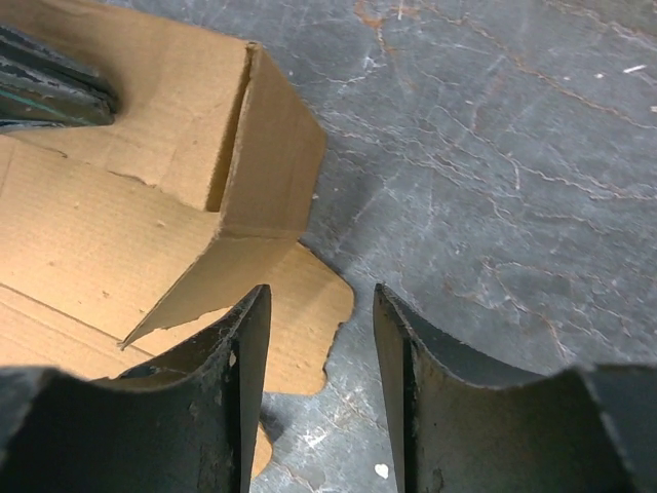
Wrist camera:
What's the distance to the surface at (568, 191) from the camera position? Report lengths in millimetres.
Roughly 174 millimeters from the viewpoint.
how about the surface at (222, 282), is it farther than 340 millimeters from the camera
Return a boolean.
False
Is it more than 300 millimeters from the camera to the surface at (578, 219)? Return a boolean.
False
How far do you reckon the surface at (358, 445) is from the surface at (383, 417)? Report lengths in millimetres.
Close to 19 millimeters.
